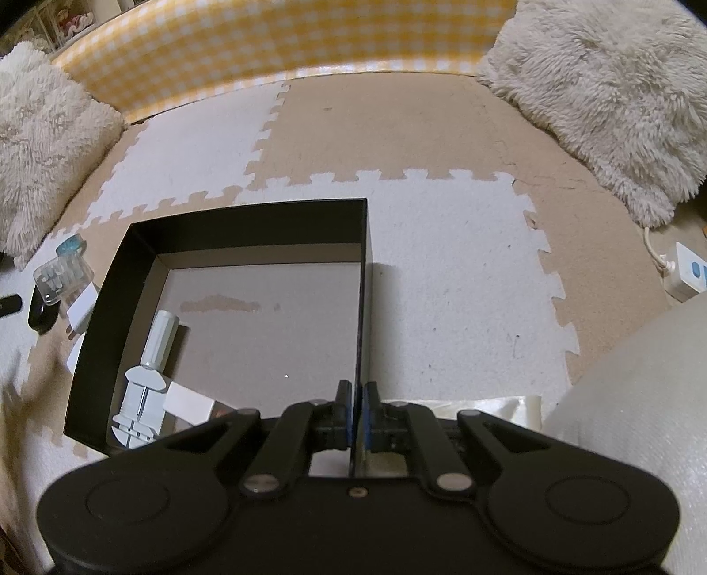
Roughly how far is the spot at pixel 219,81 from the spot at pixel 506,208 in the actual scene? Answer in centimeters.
~53.1 centimeters

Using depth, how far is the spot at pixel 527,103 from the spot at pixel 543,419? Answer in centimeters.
~38.3 centimeters

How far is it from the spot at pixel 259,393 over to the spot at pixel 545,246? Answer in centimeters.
~26.6 centimeters

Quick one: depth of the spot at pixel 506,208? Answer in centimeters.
~28.1 centimeters

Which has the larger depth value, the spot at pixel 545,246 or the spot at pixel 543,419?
The spot at pixel 545,246

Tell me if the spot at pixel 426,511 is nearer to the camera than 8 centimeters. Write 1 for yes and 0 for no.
1

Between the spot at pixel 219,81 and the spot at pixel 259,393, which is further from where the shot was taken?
The spot at pixel 219,81

